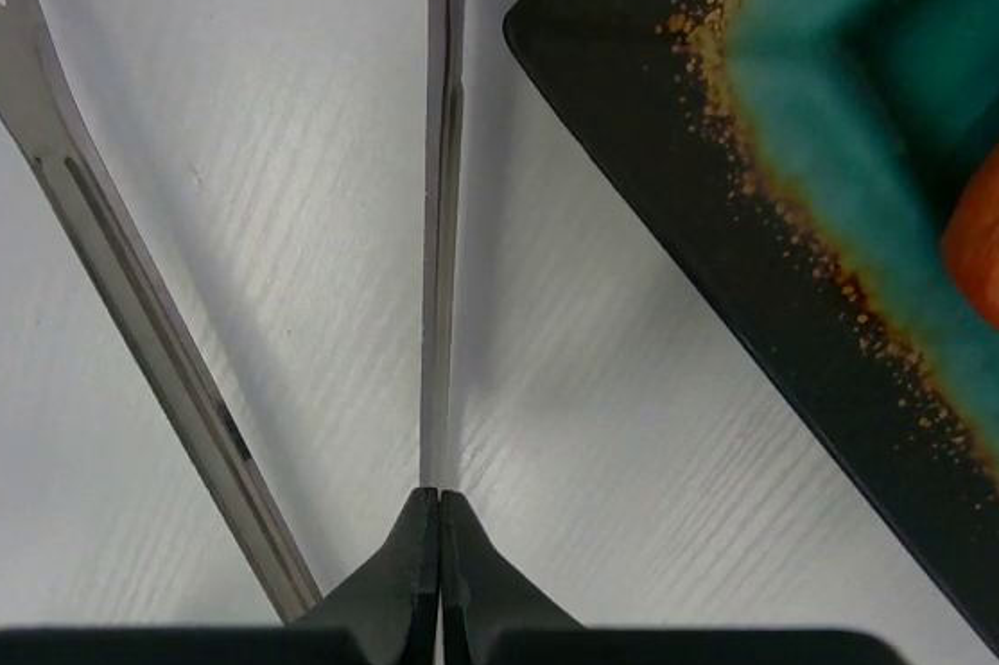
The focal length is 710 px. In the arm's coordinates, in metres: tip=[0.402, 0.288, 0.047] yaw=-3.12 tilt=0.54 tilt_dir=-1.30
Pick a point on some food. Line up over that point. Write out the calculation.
Food: at (980, 235)
Where the gripper would land: (459, 437)
Gap right in the image ~ 0.095 m
Gap up in the image ~ 0.055 m
Image right, in the arm's axes = (cos(yaw), sin(yaw)) = (cos(-3.12), sin(-3.12)) = (-1.000, -0.022)
Image up, in the arm's axes = (-sin(yaw), cos(yaw)) = (0.022, -1.000)
Move = gap right * image right + gap up * image up = 0.095 * (-1.000, -0.022) + 0.055 * (0.022, -1.000) = (-0.094, -0.057) m
Target = tip + move = (0.402, 0.288) + (-0.094, -0.057) = (0.308, 0.231) m
Distance to move = sqrt((-0.094)**2 + (-0.057)**2) = 0.110 m
Lined up before the move (within 0.02 m)? 0.110 >= 0.02, so no
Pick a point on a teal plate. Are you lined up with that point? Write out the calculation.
Teal plate: at (800, 164)
Where the gripper would land: (459, 437)
Gap right in the image ~ 0.068 m
Gap up in the image ~ 0.067 m
Image right, in the arm's axes = (cos(yaw), sin(yaw)) = (cos(-3.12), sin(-3.12)) = (-1.000, -0.022)
Image up, in the arm's axes = (-sin(yaw), cos(yaw)) = (0.022, -1.000)
Move = gap right * image right + gap up * image up = 0.068 * (-1.000, -0.022) + 0.067 * (0.022, -1.000) = (-0.067, -0.068) m
Target = tip + move = (0.402, 0.288) + (-0.067, -0.068) = (0.335, 0.220) m
Distance to move = sqrt((-0.067)**2 + (-0.068)**2) = 0.095 m
Lined up (within 0.02 m)? 0.095 >= 0.02, so no
